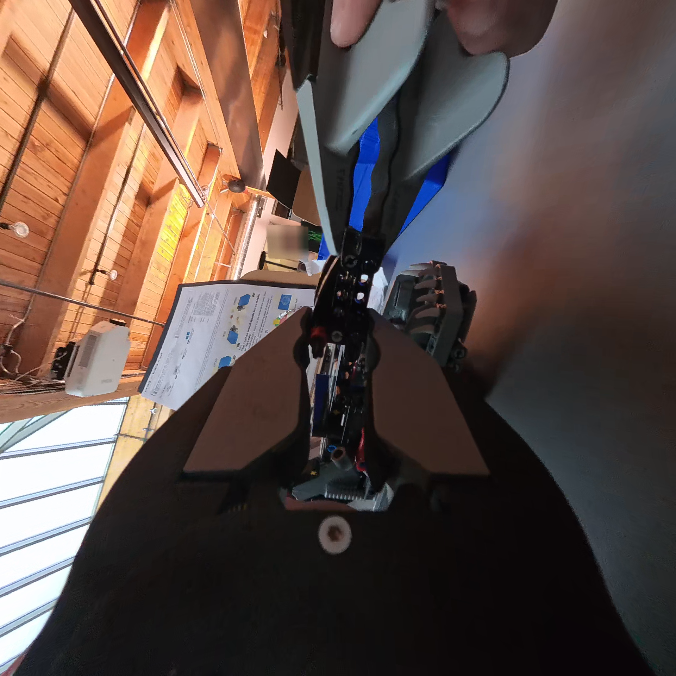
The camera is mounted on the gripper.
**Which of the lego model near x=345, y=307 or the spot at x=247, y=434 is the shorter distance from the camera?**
The spot at x=247, y=434, I think.

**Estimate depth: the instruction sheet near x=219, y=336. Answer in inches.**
The camera is 23.1 in from the instruction sheet near x=219, y=336.

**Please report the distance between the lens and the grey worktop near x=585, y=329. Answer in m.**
The depth is 0.103 m.

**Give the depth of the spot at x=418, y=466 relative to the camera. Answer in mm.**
It's roughly 65 mm from the lens.

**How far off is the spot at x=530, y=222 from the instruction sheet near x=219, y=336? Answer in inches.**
Somewhere around 22.1 in.

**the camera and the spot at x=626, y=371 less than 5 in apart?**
Yes.

